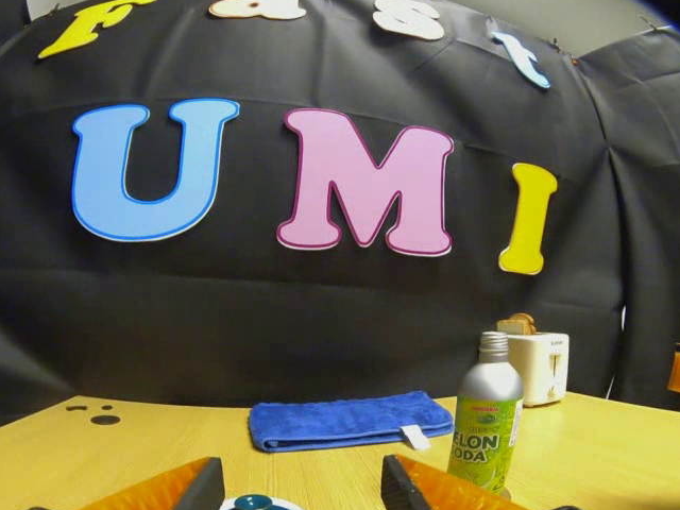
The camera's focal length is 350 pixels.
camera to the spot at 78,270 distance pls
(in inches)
21.2
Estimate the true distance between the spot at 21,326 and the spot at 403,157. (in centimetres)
93.7
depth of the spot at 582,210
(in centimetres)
81.7
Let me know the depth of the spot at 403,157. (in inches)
28.9
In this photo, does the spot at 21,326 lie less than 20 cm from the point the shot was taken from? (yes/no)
no
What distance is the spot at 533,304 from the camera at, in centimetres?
80.2
